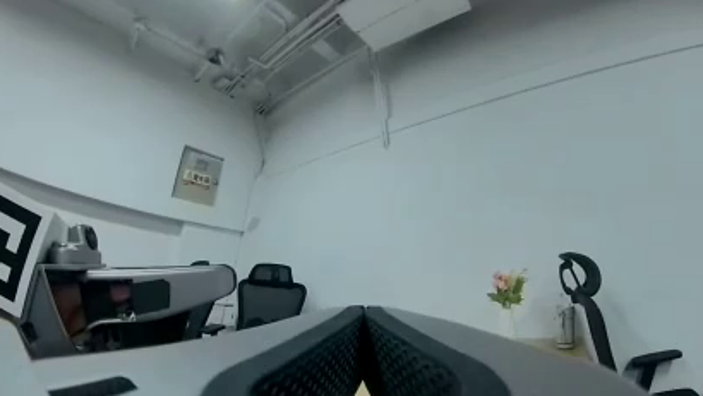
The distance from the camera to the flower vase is 815 mm.
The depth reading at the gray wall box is 2391 mm.
